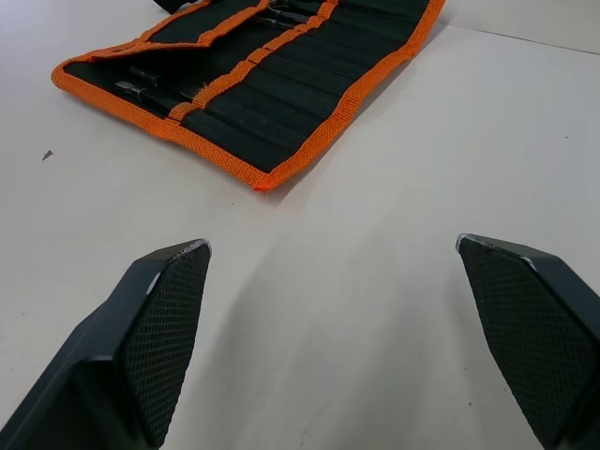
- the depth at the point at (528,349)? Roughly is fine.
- Its depth is about 3 inches.
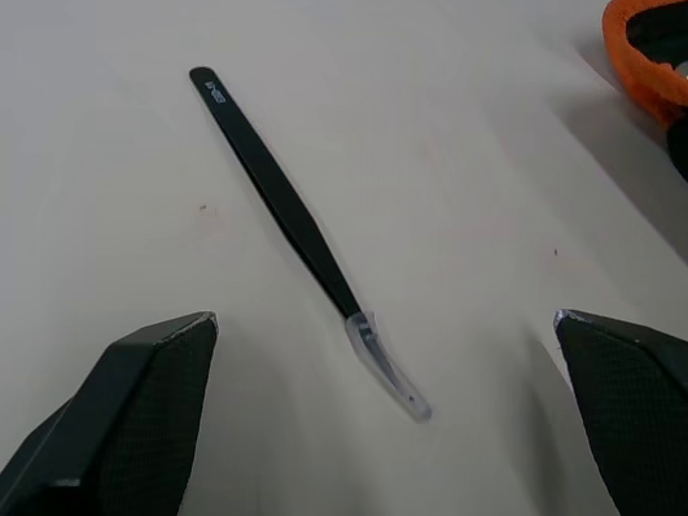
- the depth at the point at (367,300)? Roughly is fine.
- Its depth is about 4 inches.
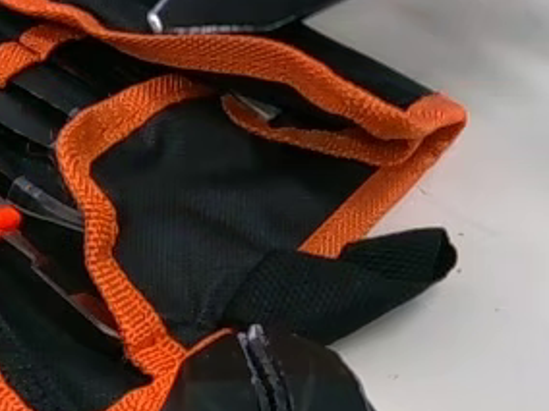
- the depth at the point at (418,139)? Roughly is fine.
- Its depth is about 7 inches.
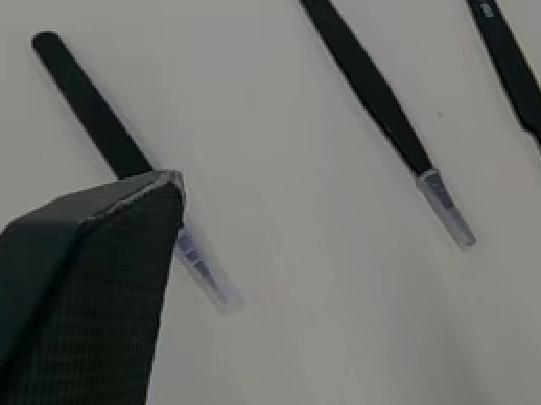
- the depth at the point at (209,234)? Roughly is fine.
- Its depth is about 8 inches.
